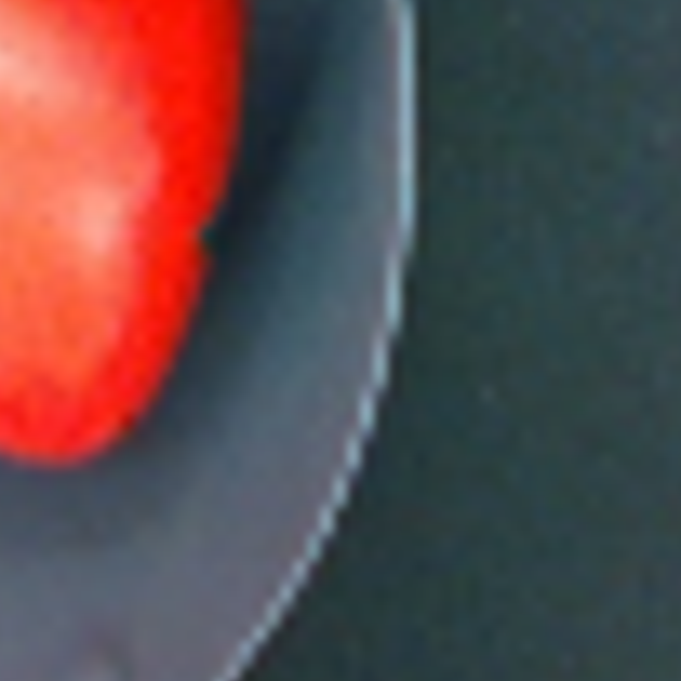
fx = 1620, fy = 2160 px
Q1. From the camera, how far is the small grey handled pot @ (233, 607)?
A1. The small grey handled pot @ (233, 607) sits about 17.0 centimeters away.

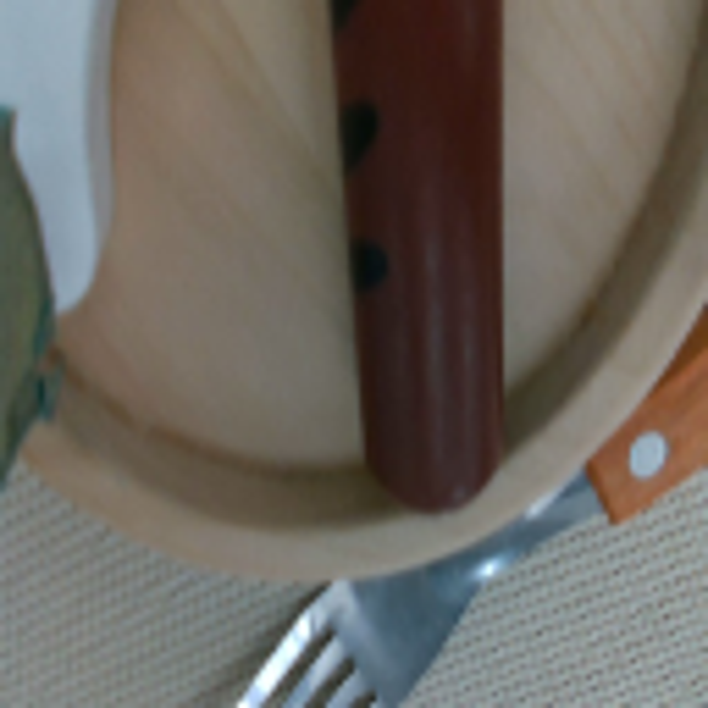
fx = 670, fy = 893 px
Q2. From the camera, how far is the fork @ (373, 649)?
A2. The fork @ (373, 649) sits about 11.5 centimeters away.

